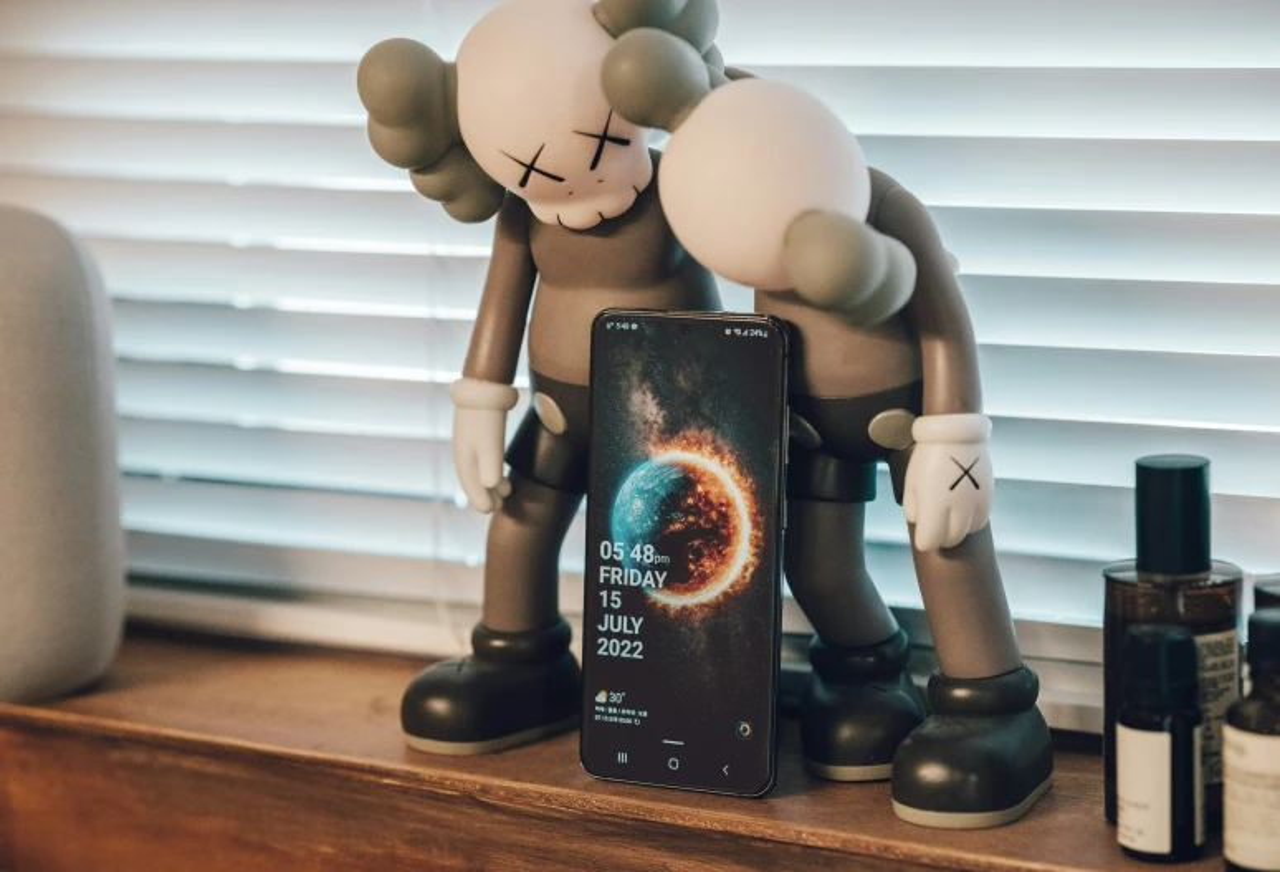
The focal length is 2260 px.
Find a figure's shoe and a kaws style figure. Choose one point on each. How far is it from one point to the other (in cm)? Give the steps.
Figure's shoe: at (495, 694), depth ≈ 82.1 cm
Kaws style figure: at (862, 427), depth ≈ 75.8 cm
Offset across the image ≈ 16.0 cm
Depth offset = 82.1 - 75.8 = 6.3 cm
Distance = sqrt(offset across the image^2 + depth offset^2) = sqrt(16.0^2 + 6.3^2) = 17.2 cm
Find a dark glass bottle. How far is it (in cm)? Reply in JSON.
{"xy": [1176, 601], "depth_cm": 73.2}
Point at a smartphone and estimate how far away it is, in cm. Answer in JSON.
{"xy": [683, 548], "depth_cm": 77.1}
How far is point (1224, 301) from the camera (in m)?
0.799
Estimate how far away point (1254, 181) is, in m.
0.787
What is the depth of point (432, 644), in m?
0.937
